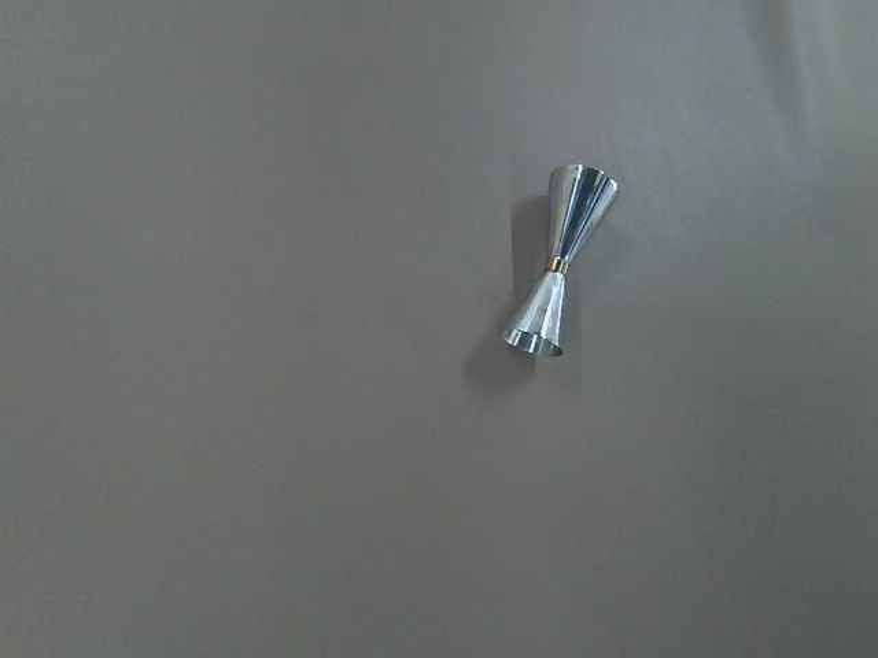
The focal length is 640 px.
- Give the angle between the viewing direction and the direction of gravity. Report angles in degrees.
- 18 degrees
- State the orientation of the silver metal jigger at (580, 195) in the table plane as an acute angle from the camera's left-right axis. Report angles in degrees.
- 74 degrees
